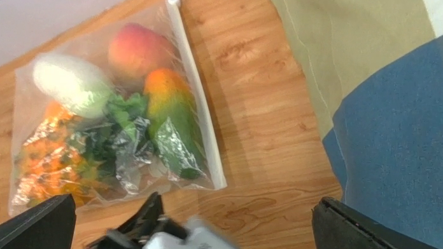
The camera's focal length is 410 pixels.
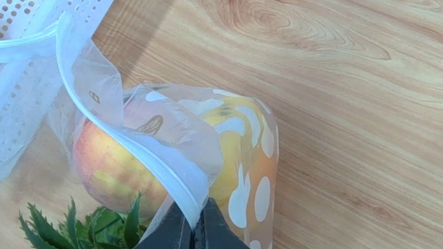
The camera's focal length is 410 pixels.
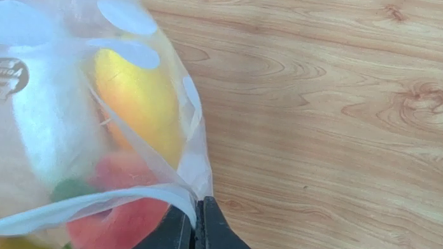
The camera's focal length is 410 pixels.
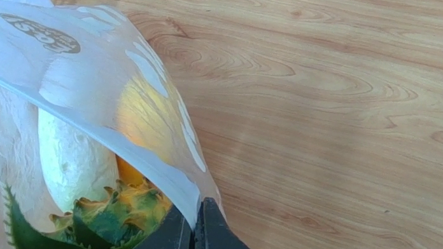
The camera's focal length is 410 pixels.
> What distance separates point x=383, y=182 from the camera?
It's roughly 310 mm from the lens.
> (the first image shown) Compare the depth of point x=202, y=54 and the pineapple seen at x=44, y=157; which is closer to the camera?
Going with the pineapple seen at x=44, y=157.
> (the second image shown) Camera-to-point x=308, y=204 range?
331 mm, roughly.
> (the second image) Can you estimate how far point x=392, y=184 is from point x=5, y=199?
It comes to 365 mm.
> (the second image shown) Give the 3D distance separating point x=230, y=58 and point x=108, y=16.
144 mm or so.
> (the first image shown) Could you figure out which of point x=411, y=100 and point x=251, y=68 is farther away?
Point x=251, y=68, it's more distant.
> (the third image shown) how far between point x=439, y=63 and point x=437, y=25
Best guess: 29 mm.
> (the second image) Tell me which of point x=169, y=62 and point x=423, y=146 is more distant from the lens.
Point x=169, y=62, it's more distant.
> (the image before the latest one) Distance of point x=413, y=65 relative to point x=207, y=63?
I'd say 156 mm.
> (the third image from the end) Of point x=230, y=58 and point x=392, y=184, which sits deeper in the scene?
point x=230, y=58
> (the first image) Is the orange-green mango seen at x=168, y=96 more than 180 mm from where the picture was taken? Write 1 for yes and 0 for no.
1
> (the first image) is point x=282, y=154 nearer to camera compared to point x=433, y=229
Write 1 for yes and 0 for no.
0
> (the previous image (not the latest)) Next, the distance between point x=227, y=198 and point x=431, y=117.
They're about 159 mm apart.
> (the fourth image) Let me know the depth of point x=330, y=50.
Looks like 350 mm.
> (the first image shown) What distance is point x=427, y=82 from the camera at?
Approximately 228 mm.
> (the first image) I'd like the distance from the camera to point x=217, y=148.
Looks like 443 mm.
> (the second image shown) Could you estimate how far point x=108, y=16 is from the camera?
I'd estimate 427 mm.
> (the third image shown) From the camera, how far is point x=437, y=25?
It's about 317 mm away.
